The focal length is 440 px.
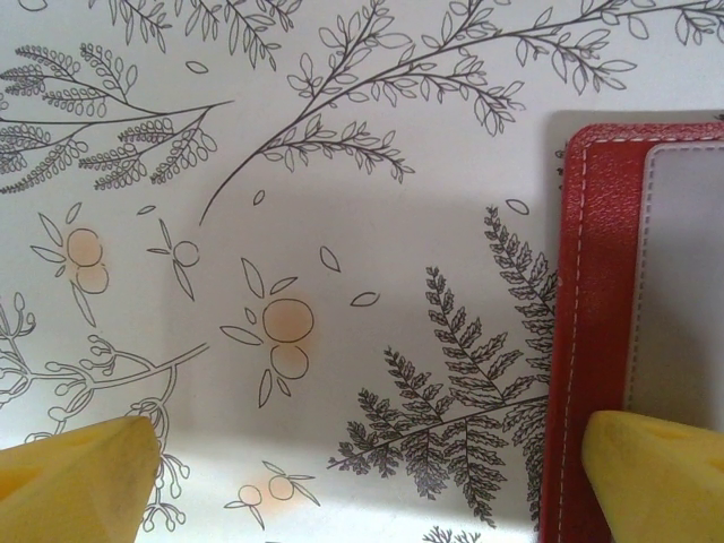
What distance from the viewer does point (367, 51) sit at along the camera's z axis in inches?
3.75

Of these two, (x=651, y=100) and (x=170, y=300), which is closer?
(x=651, y=100)

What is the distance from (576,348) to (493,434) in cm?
2.7

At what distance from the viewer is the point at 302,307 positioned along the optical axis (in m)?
0.105

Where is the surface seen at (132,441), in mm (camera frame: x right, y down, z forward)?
(-45, 33, 85)

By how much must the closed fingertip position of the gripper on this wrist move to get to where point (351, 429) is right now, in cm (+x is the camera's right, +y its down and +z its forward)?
(-0.5, 0.3, 1.2)

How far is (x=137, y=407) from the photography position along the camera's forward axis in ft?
0.381

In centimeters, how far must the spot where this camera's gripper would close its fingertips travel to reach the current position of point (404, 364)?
1.7

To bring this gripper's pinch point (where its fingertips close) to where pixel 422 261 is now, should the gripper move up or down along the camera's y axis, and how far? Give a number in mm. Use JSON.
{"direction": "up", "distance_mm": 37}

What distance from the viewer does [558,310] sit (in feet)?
0.303

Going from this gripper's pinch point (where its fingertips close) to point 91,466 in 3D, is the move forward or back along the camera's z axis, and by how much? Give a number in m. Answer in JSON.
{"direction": "back", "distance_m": 0.021}

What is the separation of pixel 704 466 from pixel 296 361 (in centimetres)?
7.9

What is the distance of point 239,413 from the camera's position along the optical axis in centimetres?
11.1

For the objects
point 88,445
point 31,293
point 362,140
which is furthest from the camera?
point 31,293

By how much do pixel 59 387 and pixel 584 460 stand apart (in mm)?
135

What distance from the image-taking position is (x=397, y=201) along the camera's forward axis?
0.098 m

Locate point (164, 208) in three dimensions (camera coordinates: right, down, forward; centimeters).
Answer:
(-5.0, -1.6, 10.8)

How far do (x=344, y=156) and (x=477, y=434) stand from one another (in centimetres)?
7.0

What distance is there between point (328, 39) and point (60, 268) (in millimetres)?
91

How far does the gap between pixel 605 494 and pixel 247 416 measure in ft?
0.269

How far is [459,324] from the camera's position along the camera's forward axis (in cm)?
9.8

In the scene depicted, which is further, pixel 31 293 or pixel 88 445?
pixel 31 293

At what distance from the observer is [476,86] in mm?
92

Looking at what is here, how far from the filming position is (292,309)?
0.105 m

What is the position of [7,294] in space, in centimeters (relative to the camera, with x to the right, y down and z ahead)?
(-9.9, 0.6, 12.0)

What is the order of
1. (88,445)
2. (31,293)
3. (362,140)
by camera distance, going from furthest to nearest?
1. (31,293)
2. (362,140)
3. (88,445)

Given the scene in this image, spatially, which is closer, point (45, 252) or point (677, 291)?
point (677, 291)
